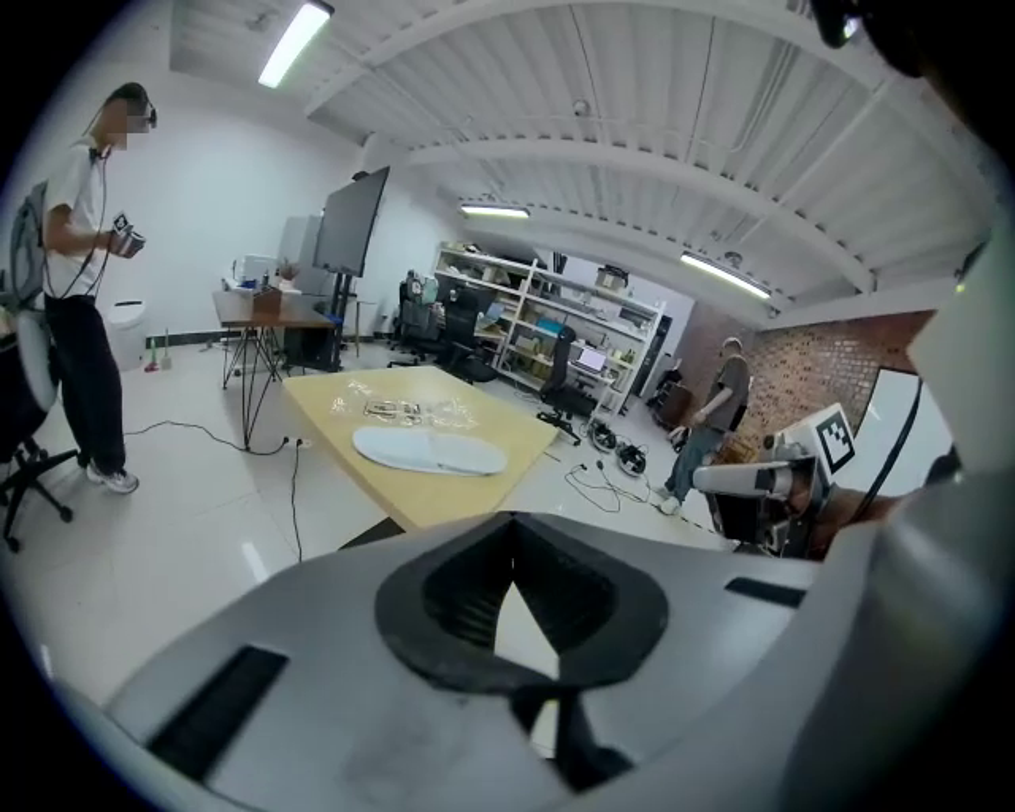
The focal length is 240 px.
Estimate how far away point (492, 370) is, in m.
2.485
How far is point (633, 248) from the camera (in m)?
3.025
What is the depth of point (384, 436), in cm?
42.9
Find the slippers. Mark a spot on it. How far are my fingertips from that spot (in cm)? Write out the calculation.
Where the fingertips would meet: at (526, 508), depth ≈ 11.0 cm
Slippers: at (427, 451), depth ≈ 43.3 cm
Forward = object depth - fingertip depth = 43.3 - 11.0 = 32.3 cm
Right of the fingertips ≈ -16.3 cm
Down from the fingertips ≈ 4.6 cm
Distance = √(forward² + right² + down²) = √(32.3² + (-16.3)² + 4.6²) = 36.5 cm
